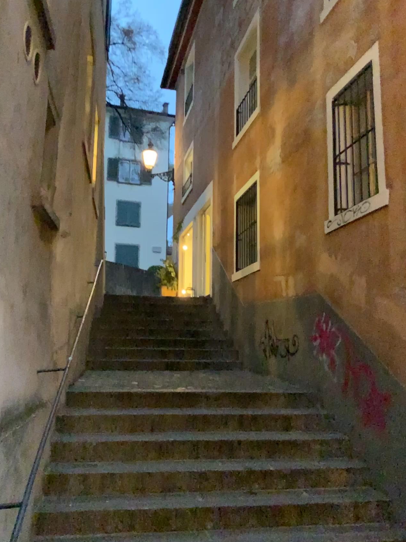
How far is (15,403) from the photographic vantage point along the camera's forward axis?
10.0 feet

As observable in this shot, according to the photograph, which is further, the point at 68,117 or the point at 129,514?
the point at 68,117

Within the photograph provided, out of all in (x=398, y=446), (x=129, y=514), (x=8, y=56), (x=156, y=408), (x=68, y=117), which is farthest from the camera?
(x=68, y=117)

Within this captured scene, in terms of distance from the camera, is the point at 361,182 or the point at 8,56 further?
the point at 361,182

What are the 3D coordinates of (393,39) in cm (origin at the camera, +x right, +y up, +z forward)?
(153, 185, 410)

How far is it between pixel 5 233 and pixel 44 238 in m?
1.41

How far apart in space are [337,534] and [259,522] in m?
0.52

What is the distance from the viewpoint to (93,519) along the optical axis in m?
3.45

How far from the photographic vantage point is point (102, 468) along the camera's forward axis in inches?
151

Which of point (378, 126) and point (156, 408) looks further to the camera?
point (156, 408)

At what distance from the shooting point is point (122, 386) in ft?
15.8

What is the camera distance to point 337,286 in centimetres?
489

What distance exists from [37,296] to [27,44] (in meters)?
1.86

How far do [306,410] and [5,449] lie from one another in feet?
9.88

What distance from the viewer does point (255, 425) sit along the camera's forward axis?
14.8ft

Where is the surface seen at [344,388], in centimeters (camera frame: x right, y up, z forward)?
(126, -104, 459)

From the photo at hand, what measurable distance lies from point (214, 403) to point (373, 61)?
3.32m

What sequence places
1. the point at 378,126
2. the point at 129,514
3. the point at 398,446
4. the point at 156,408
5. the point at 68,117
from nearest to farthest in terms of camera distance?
the point at 129,514, the point at 398,446, the point at 378,126, the point at 156,408, the point at 68,117

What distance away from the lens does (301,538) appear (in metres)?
3.39

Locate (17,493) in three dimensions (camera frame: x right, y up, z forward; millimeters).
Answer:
(-981, -1174, 2718)

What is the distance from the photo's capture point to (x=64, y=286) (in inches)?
190

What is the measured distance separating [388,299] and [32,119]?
3041 mm

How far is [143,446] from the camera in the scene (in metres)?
4.06
